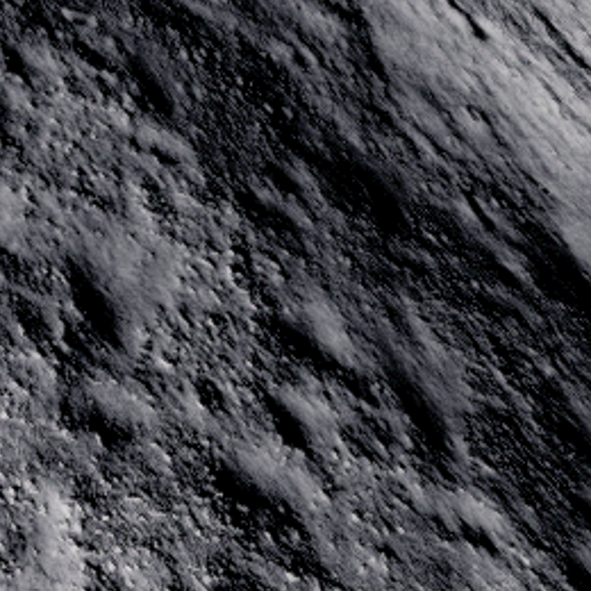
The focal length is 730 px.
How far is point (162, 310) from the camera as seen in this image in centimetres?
800

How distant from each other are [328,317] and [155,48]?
527 centimetres

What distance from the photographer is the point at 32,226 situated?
7.76 meters

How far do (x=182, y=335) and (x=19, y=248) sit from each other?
1.99 meters

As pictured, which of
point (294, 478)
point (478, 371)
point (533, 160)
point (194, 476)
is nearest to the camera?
point (194, 476)

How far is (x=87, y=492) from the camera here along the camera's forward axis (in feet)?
20.8

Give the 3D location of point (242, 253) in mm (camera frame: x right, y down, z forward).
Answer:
(-713, -565, 9186)

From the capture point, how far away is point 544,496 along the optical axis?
9269 mm

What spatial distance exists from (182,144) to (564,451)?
21.2ft

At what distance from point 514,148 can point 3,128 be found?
1154 centimetres

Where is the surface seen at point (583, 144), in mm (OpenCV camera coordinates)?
(6968, -3806, 18368)

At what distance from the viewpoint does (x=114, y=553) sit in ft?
20.2

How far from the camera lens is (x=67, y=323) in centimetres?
728

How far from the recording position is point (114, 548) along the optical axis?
6180 mm

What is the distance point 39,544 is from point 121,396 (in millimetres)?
1604

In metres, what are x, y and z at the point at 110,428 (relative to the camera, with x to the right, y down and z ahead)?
(-1.76, 1.22, 6.82)

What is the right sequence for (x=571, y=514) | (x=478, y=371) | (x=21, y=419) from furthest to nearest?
(x=478, y=371) → (x=571, y=514) → (x=21, y=419)

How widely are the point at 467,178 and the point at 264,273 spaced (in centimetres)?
640

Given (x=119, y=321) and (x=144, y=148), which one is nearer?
(x=119, y=321)

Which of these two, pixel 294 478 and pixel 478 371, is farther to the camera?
pixel 478 371

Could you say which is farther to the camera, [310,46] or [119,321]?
[310,46]

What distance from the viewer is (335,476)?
7.85 meters

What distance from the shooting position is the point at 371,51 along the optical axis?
51.3 feet
